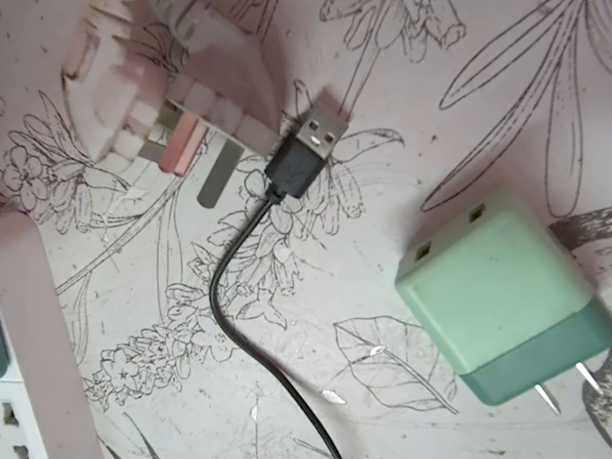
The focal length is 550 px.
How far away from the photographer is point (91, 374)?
233mm

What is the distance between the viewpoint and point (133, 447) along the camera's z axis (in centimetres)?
24.0

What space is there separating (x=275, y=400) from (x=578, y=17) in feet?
0.501

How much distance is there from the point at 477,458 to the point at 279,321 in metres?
0.085

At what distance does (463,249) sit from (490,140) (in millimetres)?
35

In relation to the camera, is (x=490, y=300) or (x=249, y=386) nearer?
(x=490, y=300)

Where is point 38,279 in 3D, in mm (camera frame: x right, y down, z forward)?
(-111, 19, 214)

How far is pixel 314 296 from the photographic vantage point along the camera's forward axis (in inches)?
7.77

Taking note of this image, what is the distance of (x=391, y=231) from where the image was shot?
0.605ft

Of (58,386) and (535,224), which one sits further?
(58,386)

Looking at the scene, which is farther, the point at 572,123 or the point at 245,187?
the point at 245,187

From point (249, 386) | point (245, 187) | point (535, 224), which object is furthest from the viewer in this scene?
point (249, 386)

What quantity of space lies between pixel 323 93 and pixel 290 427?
0.121m

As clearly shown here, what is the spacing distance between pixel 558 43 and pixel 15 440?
23.4 centimetres

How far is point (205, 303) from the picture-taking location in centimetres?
20.8

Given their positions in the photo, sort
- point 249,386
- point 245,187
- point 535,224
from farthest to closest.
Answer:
1. point 249,386
2. point 245,187
3. point 535,224

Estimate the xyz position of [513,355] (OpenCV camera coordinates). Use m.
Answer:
(0.057, 0.033, 0.158)

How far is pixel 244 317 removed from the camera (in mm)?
206

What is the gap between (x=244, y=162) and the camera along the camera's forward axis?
188 millimetres

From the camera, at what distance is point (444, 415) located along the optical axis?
0.654ft

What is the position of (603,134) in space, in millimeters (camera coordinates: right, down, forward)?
(80, -24, 163)

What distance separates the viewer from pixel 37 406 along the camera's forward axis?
0.209 metres

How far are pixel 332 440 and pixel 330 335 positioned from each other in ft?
0.137
